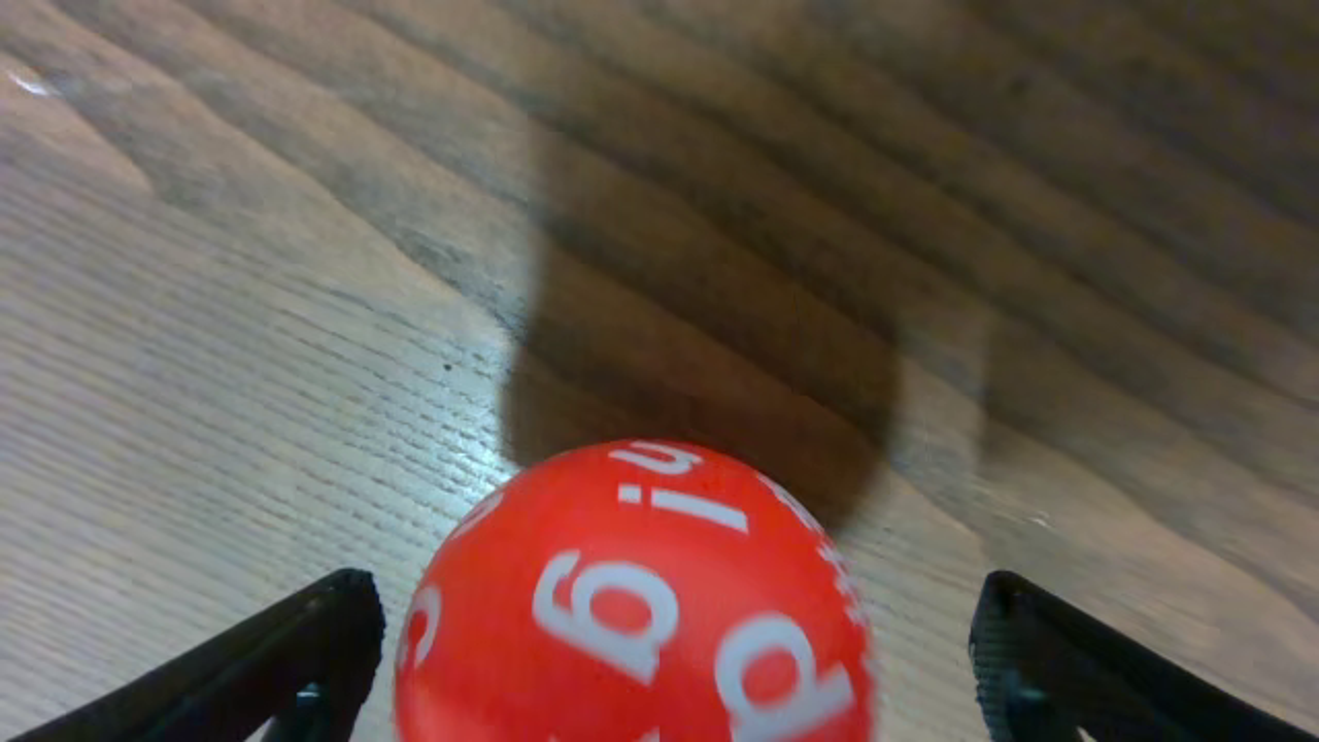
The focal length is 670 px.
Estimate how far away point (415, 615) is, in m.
0.08
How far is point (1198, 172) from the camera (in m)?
0.10
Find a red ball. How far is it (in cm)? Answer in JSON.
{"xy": [639, 606], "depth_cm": 7.0}
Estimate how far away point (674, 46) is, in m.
0.10
